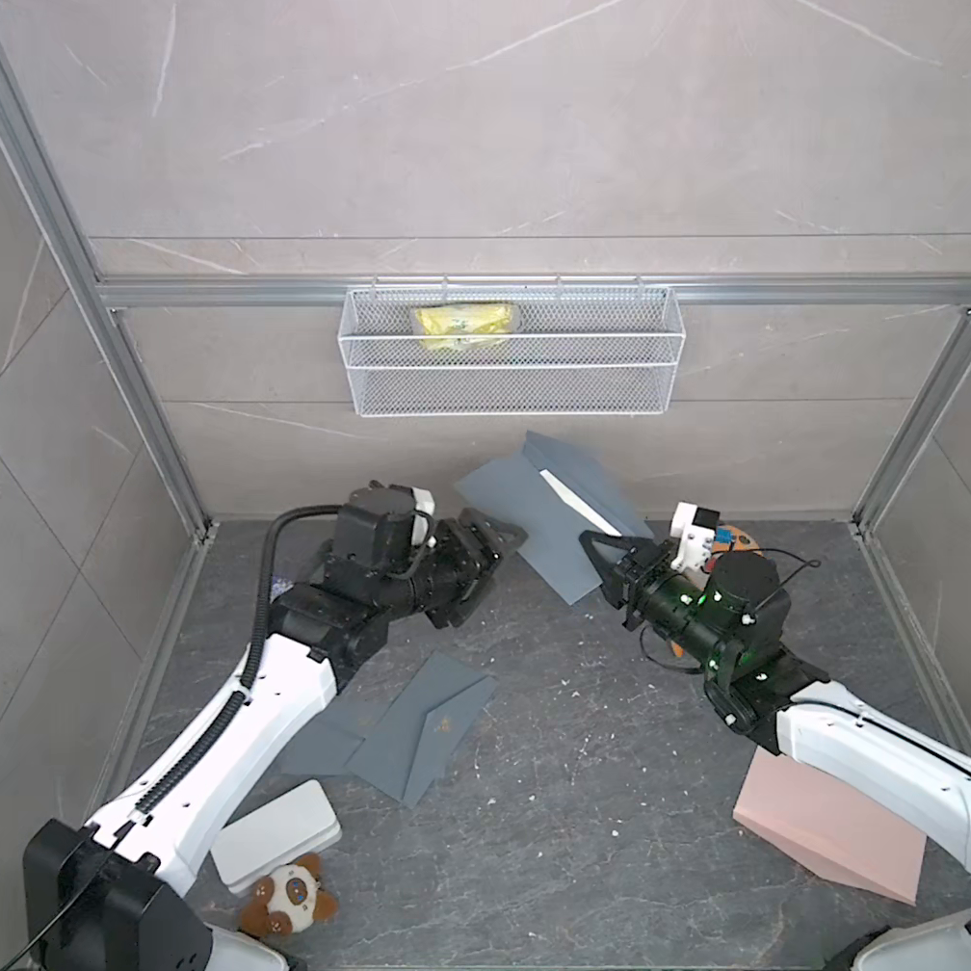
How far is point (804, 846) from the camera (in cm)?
86.9
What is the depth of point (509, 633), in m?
1.08
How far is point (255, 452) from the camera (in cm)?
114.4
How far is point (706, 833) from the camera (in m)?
0.89
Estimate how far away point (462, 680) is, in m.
1.01
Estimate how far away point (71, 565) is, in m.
0.93
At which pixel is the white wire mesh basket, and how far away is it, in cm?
(580, 359), 89.9 cm
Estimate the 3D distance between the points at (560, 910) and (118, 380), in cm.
94.0
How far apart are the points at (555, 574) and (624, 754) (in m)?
0.34
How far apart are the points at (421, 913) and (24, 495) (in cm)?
68.0
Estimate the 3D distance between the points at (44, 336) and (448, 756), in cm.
72.7
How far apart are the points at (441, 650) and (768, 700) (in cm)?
55.2
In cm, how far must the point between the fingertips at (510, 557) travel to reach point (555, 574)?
5.3
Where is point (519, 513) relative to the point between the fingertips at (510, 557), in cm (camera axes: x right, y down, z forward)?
1.1, -5.0, 3.4
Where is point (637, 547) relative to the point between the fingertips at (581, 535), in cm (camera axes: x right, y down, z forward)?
5.3, 1.5, -4.1
